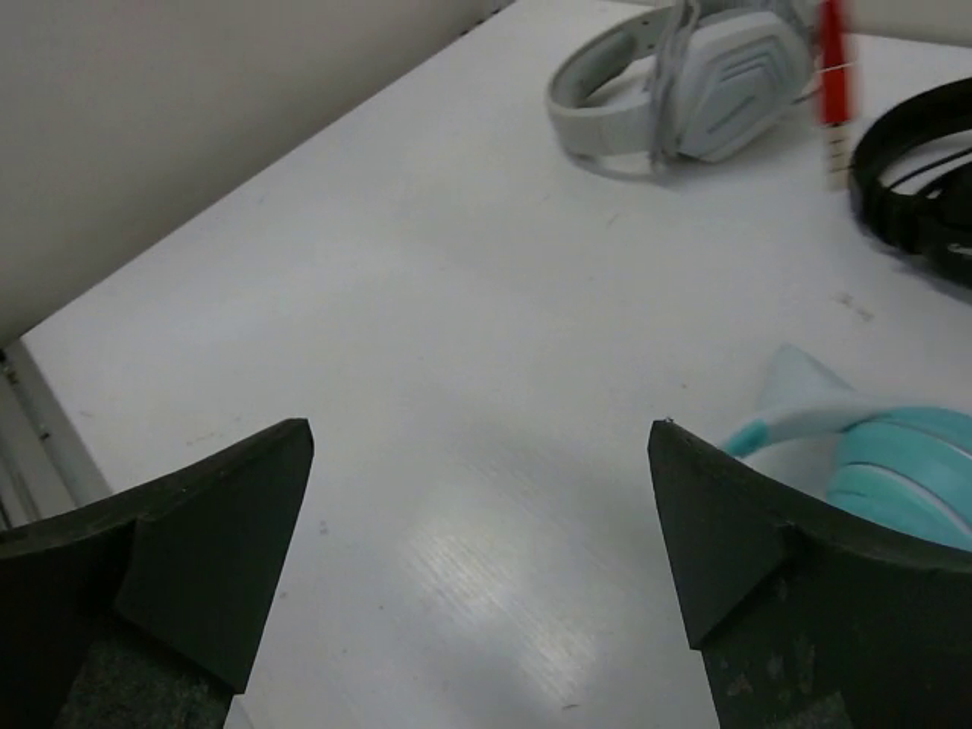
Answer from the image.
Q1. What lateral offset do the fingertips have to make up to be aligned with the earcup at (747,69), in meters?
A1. 0.173 to the right

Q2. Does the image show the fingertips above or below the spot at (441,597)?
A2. above

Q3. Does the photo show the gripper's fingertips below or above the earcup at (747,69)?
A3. below

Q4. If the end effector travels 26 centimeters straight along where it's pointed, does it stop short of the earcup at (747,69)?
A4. yes

